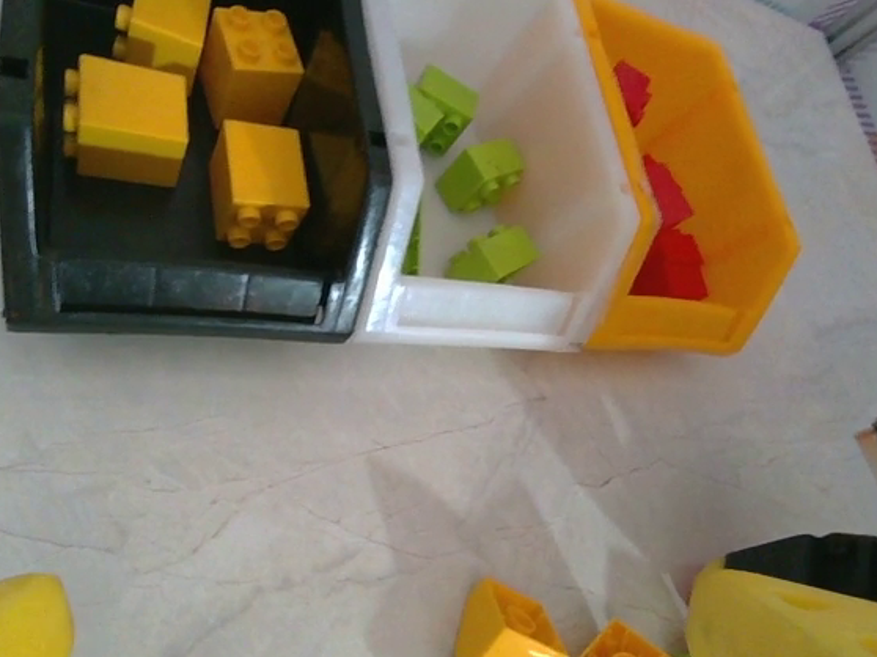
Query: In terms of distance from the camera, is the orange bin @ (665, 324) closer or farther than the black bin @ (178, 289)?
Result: farther
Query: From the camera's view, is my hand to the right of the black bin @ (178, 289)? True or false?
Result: true
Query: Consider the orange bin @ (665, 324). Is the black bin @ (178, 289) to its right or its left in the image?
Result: left
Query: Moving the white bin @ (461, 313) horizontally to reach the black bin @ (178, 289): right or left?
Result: left
